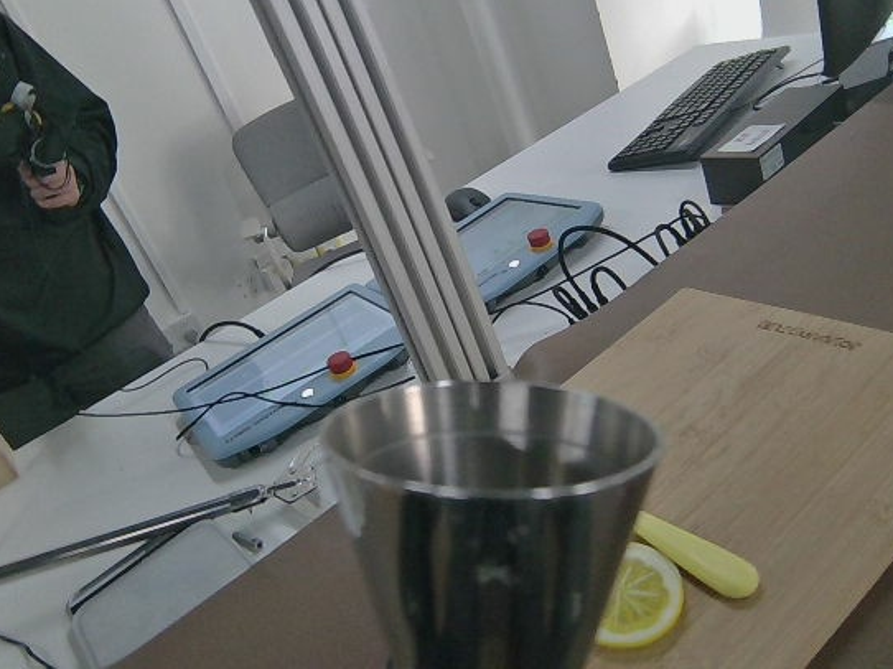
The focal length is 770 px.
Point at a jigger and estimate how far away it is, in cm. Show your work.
Position in the image: (475, 582)
Endpoints: (345, 524), (631, 524)
Span in pixels = 631 - 345 = 286 px
True span ~ 8.2 cm
Distance = focal length * true span / span in pixels = 770 * 8.2 / 286 = 22.1 cm
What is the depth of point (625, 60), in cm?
240.6
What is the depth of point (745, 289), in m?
0.623
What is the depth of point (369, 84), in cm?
49.1
